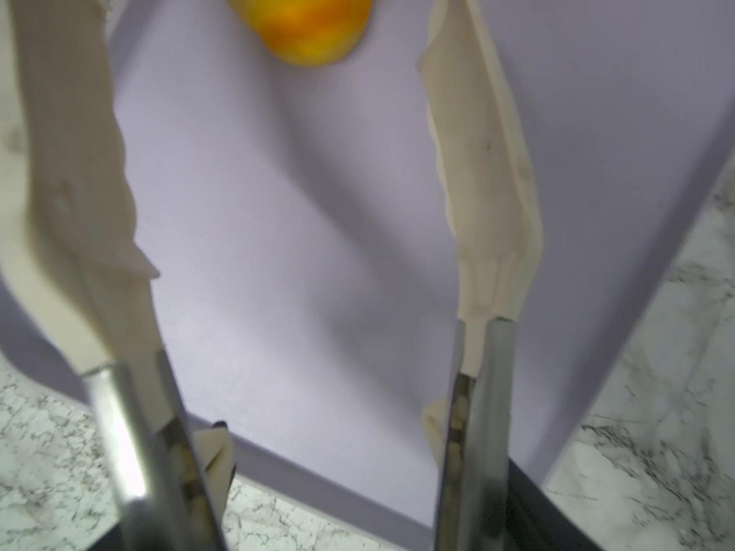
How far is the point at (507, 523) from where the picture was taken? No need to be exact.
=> 0.07 metres
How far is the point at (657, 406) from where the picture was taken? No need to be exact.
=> 0.20 metres
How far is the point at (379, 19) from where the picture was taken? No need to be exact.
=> 0.13 metres
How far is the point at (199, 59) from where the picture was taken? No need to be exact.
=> 0.12 metres
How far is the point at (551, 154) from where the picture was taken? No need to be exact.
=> 0.16 metres
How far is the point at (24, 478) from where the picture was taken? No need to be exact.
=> 0.13 metres
